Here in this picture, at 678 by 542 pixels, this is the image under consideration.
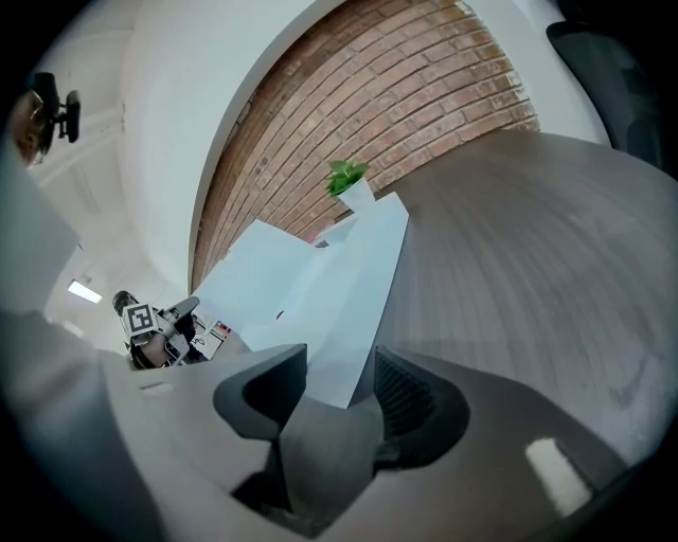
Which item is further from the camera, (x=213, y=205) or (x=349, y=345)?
(x=213, y=205)

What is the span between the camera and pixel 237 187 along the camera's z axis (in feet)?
2.49

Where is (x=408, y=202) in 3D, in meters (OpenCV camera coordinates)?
(0.152, -0.154, 0.341)

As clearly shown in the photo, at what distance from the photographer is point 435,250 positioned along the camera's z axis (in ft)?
0.59

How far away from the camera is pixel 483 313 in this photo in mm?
96

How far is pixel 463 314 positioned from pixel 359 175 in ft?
1.48

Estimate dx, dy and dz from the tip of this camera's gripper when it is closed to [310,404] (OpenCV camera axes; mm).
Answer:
(-27, 91, 31)

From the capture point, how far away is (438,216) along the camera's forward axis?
0.23 meters

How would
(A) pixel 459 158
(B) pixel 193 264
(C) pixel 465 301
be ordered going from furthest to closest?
(B) pixel 193 264 > (A) pixel 459 158 > (C) pixel 465 301

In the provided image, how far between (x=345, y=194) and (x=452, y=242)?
0.37 m

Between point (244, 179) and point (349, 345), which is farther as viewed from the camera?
point (244, 179)

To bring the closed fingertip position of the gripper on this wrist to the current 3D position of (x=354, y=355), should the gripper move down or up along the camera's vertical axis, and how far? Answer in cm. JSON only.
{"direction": "down", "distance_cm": 1.9}

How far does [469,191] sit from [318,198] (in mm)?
619

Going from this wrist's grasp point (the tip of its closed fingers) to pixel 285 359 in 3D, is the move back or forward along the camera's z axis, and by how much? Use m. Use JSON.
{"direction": "back", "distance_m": 0.035}

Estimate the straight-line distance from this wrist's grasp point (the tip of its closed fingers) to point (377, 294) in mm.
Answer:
70

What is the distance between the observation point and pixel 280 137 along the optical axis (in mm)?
539

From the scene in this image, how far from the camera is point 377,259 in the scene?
0.538ft

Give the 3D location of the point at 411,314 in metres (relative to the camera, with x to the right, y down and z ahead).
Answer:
(0.067, 0.045, 0.145)

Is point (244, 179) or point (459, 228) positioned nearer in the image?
point (459, 228)

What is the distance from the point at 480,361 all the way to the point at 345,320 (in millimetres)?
104

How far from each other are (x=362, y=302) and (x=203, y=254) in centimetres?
196.3

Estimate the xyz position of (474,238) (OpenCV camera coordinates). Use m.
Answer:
(0.147, -0.034, 0.148)

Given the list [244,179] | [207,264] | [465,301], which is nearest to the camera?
[465,301]

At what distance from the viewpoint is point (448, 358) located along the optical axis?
9.4cm

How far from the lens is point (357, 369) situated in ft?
0.41

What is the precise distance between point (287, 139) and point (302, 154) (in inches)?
3.68

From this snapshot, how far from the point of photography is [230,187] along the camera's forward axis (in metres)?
0.77
